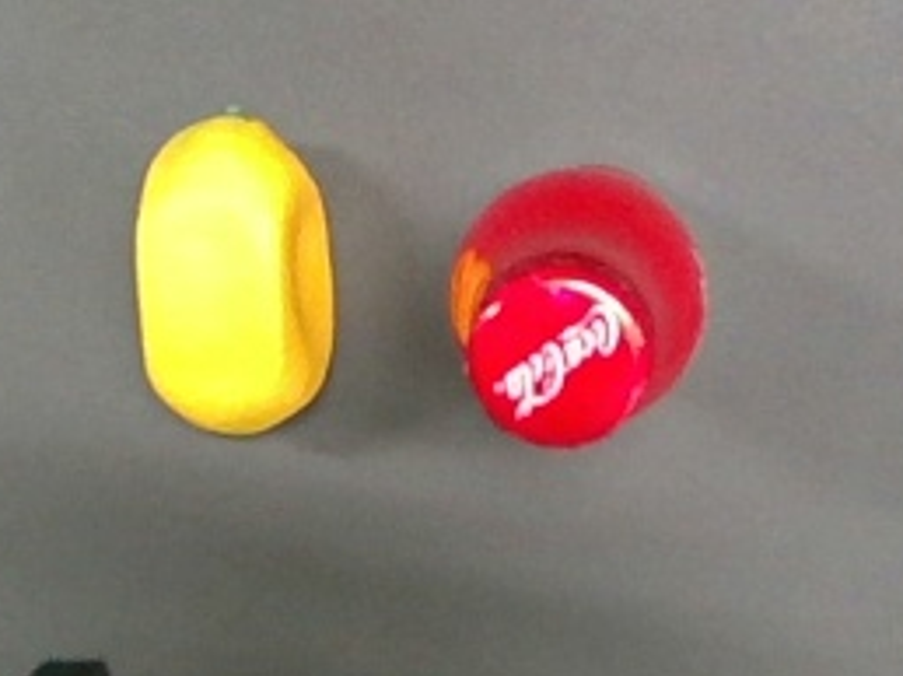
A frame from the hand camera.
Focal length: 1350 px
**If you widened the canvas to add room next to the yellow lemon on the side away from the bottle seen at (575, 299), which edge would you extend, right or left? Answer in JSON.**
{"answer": "left"}

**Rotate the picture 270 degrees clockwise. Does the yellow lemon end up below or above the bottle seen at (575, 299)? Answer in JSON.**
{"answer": "below"}

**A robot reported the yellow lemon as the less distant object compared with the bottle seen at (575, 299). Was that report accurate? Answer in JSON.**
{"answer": "no"}

